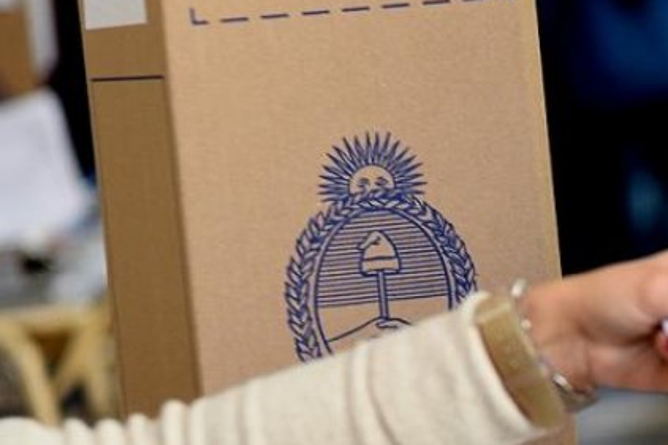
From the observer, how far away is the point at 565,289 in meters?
2.70

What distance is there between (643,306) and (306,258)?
84 cm

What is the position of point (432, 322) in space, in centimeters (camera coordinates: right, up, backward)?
(5, -5, -251)

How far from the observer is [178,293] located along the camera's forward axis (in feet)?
11.4

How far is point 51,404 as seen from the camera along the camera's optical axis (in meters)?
7.03

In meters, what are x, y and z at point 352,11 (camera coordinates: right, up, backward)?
(0.01, 0.15, -3.43)

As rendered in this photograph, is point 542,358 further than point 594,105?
No

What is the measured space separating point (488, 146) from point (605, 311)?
83cm

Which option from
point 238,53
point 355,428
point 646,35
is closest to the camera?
point 355,428

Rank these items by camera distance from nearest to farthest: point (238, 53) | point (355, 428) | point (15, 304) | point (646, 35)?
point (355, 428)
point (238, 53)
point (15, 304)
point (646, 35)

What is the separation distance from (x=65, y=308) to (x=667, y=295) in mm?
4698

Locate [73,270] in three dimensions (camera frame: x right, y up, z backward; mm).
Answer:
(-420, -77, -7753)

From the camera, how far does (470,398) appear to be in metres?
2.45

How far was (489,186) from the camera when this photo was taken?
3489 millimetres

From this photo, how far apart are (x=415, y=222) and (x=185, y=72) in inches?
8.7

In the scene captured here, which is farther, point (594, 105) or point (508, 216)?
point (594, 105)

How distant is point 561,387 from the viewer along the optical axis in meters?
2.68

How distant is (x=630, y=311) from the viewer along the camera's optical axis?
2659 millimetres

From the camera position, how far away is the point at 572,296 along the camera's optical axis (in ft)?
8.78

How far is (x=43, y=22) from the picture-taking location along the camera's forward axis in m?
8.64

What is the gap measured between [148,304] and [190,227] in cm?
23

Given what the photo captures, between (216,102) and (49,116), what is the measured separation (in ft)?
14.0

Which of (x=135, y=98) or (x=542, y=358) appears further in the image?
(x=135, y=98)
